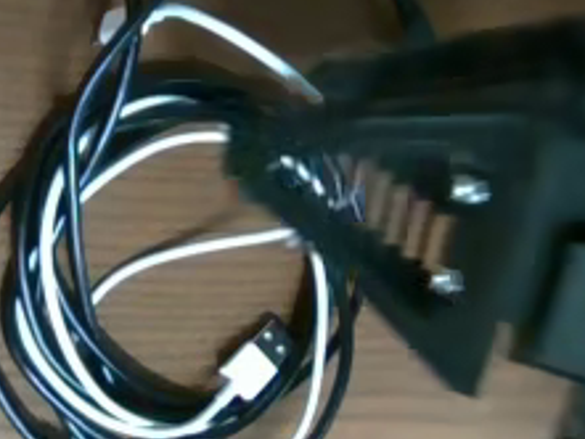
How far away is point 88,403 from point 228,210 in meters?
0.076

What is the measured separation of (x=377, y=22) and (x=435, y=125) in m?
0.128

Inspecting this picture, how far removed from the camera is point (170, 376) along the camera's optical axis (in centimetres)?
27.3

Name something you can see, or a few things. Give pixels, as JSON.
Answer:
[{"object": "white cable", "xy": [165, 260]}]

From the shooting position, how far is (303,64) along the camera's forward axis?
0.289 m

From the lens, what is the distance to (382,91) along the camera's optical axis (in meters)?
0.206

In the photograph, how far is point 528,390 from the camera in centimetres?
37.7

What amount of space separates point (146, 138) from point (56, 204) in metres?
0.036

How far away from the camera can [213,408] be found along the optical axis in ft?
0.891

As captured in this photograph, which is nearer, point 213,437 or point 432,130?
point 432,130

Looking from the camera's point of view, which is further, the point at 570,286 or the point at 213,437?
the point at 213,437

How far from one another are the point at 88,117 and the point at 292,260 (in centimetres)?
9.1

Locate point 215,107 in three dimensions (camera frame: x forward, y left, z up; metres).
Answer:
(0.264, 0.024, 0.034)

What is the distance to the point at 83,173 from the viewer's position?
23.7cm

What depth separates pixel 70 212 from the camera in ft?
0.771

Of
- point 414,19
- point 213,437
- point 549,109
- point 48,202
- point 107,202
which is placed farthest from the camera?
point 414,19

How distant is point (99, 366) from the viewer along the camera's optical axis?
0.250 meters

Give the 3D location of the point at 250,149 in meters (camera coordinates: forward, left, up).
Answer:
(0.217, 0.011, 0.017)
